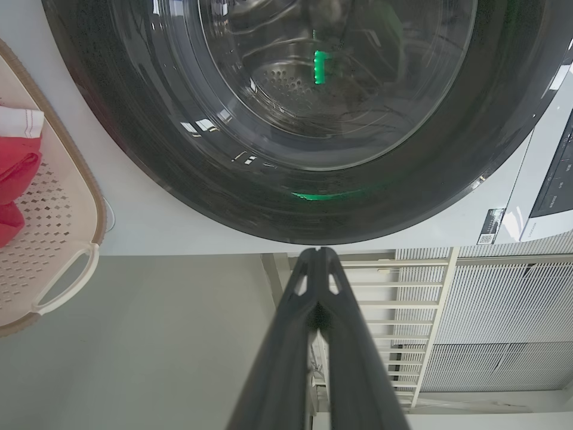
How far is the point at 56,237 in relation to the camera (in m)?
0.46

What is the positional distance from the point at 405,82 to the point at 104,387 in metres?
0.80

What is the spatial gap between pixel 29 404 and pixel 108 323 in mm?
190

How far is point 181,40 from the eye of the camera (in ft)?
1.14

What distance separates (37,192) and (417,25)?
21.20 inches

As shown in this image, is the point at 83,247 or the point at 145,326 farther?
the point at 145,326

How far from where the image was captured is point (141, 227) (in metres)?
0.47

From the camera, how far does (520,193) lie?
377 millimetres

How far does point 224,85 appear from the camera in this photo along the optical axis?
374mm

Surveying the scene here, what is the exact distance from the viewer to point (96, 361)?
60.3 cm

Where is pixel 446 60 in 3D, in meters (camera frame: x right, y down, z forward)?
(0.174, -0.168, 0.301)

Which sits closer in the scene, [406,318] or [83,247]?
[83,247]

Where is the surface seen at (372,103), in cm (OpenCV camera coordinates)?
(11.0, -14.3, 36.5)

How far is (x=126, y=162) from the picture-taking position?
418 millimetres

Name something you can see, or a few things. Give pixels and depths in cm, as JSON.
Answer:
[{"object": "cream basket", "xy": [54, 238], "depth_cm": 45.6}]

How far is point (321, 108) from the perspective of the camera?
38.5 cm

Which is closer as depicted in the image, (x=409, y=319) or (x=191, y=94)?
(x=191, y=94)

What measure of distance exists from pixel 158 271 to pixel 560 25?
0.89m
